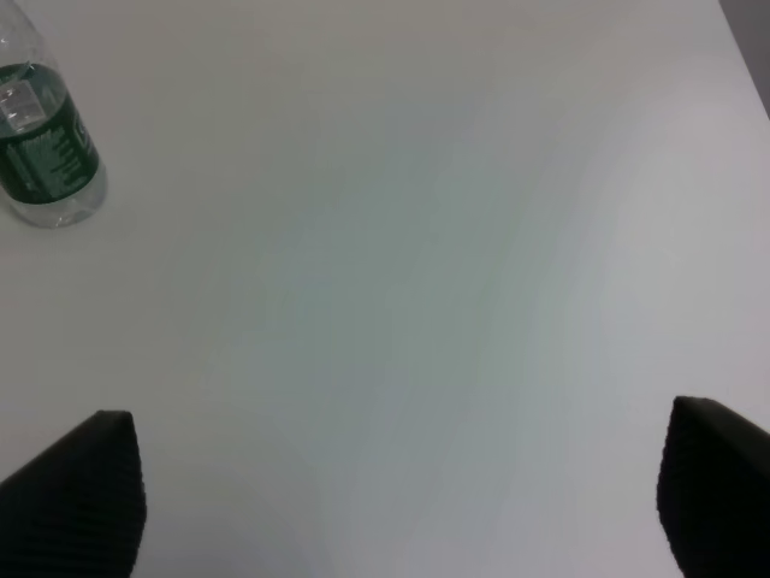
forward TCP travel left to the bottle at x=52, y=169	25.2 cm
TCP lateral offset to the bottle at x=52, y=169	16.3 cm left
